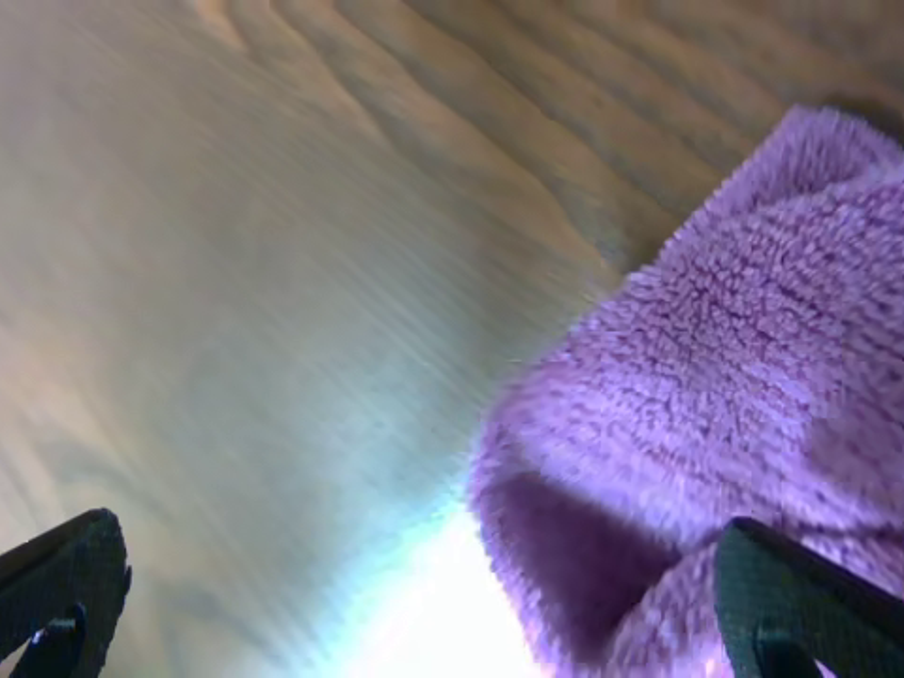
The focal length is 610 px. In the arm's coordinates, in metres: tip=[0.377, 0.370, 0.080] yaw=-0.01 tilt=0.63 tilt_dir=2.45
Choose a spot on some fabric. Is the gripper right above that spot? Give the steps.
Fabric: at (782, 388)
Where the gripper would land: (492, 504)
Gap right in the image ≈ 0.049 m
Gap up in the image ≈ 0.026 m
Image right, in the arm's axes = (cos(yaw), sin(yaw)) = (cos(-0.01), sin(-0.01)) = (1.000, -0.010)
Image up, in the arm's axes = (-sin(yaw), cos(yaw)) = (0.010, 1.000)
Move = gap right · image right + gap up · image up = 0.049 · (1.000, -0.010) + 0.026 · (0.010, 1.000) = (0.049, 0.026) m
Goal = tip + move = (0.377, 0.370) + (0.049, 0.026) = (0.426, 0.396) m
Distance to move = √(0.049² + 0.026²) = 0.055 m
Lined up (within 0.02 m)? 0.055 ≥ 0.02, so no
